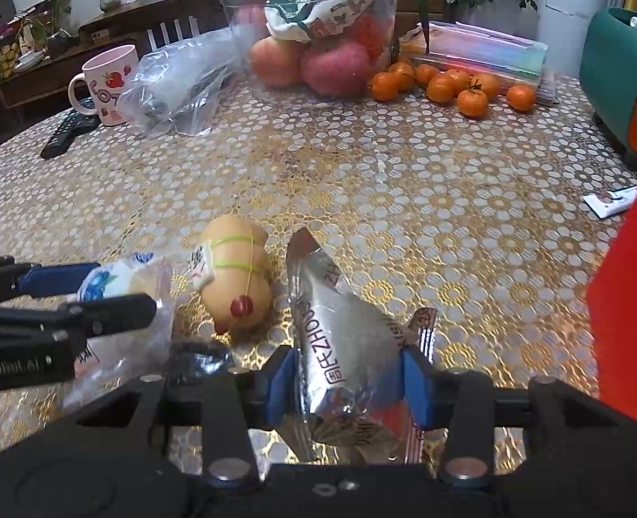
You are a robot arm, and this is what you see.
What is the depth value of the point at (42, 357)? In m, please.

About 0.123 metres.

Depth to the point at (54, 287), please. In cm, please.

About 20.7 centimetres.

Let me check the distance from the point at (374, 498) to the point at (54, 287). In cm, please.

About 23.2 centimetres.

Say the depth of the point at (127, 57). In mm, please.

About 452 millimetres.

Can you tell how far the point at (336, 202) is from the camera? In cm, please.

About 32.7 centimetres.

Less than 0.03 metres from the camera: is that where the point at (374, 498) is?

No.

